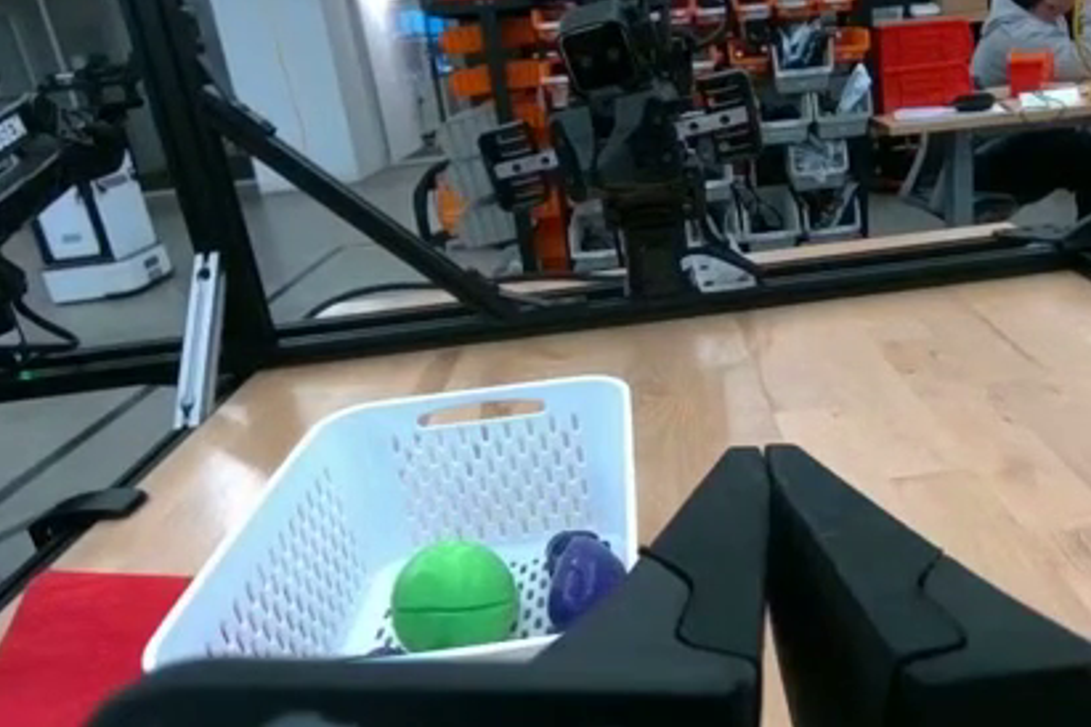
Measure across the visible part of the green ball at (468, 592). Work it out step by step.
True size ≈ 4.6 cm
Opposite edges: (393, 601), (515, 587)
Size in pixels = sqrt((515 - 393)^2 + (601 - 587)^2) = 123 px
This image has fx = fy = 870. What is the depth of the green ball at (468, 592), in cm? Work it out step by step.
Distance from the camera = focal length * true size / size in pixels = 870 * 4.6 / 123 = 32.5 cm
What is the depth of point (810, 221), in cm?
202.8
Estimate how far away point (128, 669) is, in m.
0.35
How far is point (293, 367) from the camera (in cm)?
69.0
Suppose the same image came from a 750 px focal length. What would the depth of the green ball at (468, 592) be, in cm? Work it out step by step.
Distance from the camera = focal length * true size / size in pixels = 750 * 4.6 / 123 = 28.0 cm
